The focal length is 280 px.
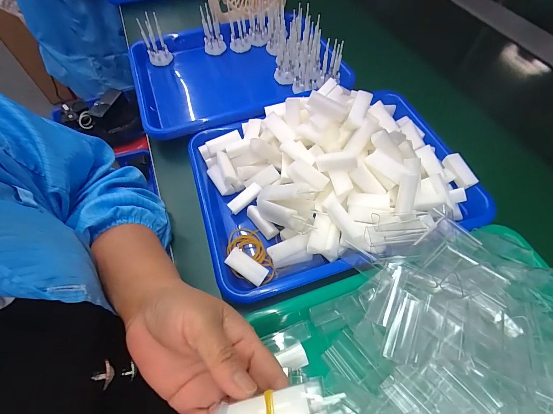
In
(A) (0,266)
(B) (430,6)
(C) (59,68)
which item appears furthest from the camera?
(C) (59,68)

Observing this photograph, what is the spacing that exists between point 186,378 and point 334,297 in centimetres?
15.1

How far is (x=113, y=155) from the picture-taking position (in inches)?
13.72

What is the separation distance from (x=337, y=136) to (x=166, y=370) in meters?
0.288

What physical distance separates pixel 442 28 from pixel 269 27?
748mm

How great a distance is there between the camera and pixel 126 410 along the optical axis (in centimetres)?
22.1

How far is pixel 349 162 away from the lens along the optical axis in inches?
12.16

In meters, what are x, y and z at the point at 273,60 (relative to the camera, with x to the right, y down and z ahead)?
(-0.006, -0.268, 0.519)

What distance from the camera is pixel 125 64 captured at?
1.023 meters

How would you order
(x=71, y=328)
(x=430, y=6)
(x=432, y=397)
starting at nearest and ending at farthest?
(x=71, y=328)
(x=432, y=397)
(x=430, y=6)

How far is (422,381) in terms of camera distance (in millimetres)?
231

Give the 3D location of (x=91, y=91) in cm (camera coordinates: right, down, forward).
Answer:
(-67.1, -42.0, 102.5)

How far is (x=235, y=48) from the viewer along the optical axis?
0.532 m

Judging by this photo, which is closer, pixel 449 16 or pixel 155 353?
pixel 155 353

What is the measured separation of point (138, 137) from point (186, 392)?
907 millimetres

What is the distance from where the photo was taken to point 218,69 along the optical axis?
0.533m

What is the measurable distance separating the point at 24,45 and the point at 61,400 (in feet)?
4.888

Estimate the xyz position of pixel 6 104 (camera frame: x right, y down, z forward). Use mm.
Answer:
(-227, -86, 238)

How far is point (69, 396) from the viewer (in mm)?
181

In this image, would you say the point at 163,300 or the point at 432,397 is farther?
the point at 432,397

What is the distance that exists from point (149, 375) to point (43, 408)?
5.9 cm

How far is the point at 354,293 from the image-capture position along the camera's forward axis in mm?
284
